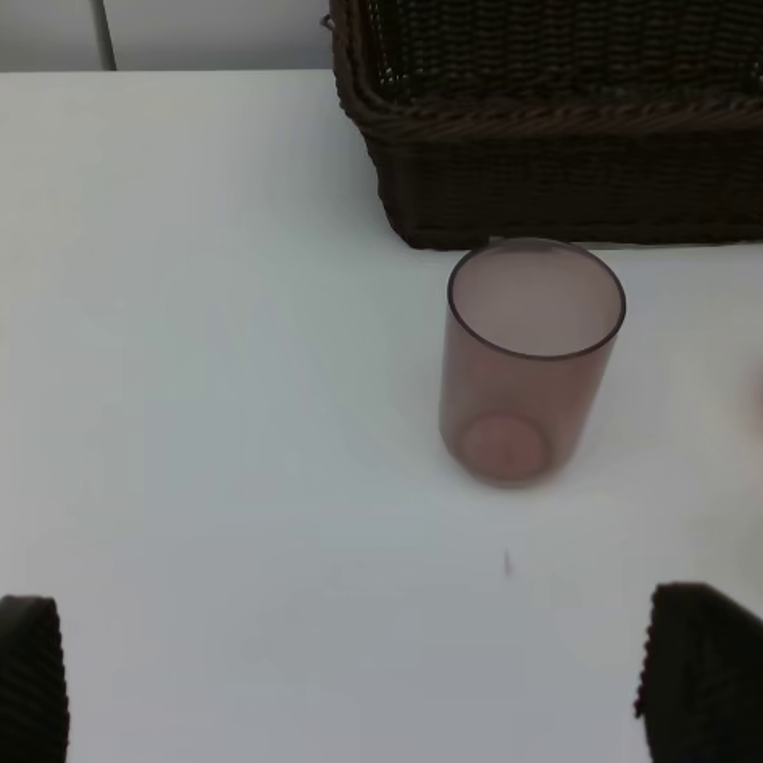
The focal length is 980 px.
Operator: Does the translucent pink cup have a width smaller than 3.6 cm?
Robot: no
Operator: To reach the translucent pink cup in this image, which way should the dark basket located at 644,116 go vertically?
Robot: down
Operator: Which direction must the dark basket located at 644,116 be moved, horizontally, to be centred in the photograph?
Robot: left
